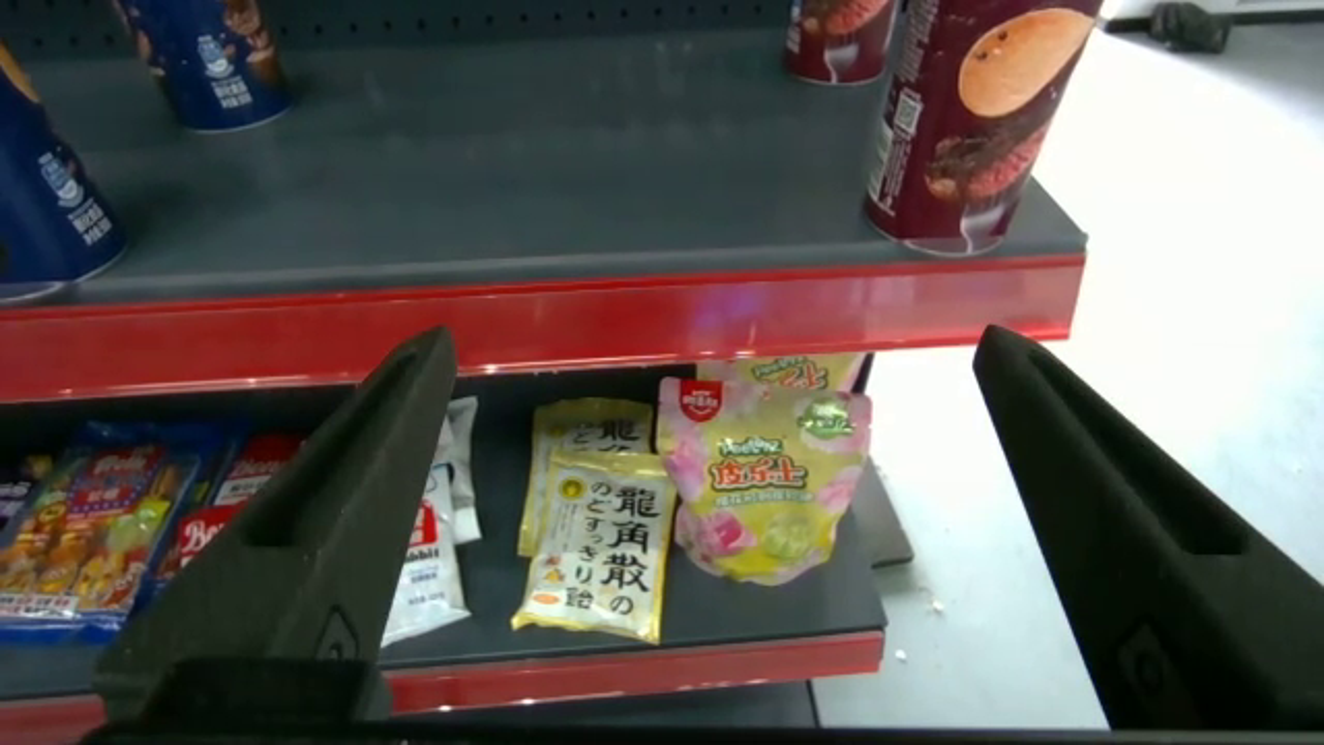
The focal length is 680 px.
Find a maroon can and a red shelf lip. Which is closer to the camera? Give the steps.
Maroon can: at (989, 50), depth ≈ 25.0 cm
Red shelf lip: at (286, 340), depth ≈ 29.8 cm
Comparison: 25.0 < 29.8
Answer: maroon can
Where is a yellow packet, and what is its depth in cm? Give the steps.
Pixel: (600, 561)
Opposite edges: (585, 630), (606, 453)
Apparent span = √((606 − 585)² + (630 − 453)²) = 178 px
True span ≈ 18.3 cm
Depth = focal length × true span / apparent span = 680 × 18.3 / 178 = 69.9 cm
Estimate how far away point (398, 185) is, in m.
0.356
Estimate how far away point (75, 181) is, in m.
0.293
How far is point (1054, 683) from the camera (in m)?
1.103
